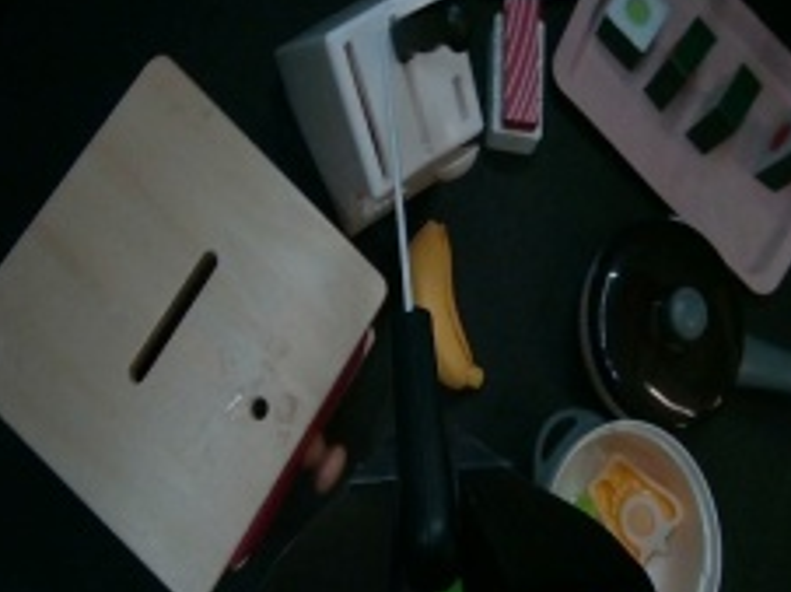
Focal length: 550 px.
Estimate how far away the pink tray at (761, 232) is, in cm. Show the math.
Real span ≈ 15.1 cm
Opposite edges: (639, 168), (773, 40)
Span in pixels = √((773 − 639)² + (168 − 40)²) = 185 px
Distance = focal length × real span / span in pixels = 550 × 15.1 / 185 = 44.9 cm
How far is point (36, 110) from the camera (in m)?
0.371
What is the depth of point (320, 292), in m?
0.269
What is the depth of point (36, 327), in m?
0.251
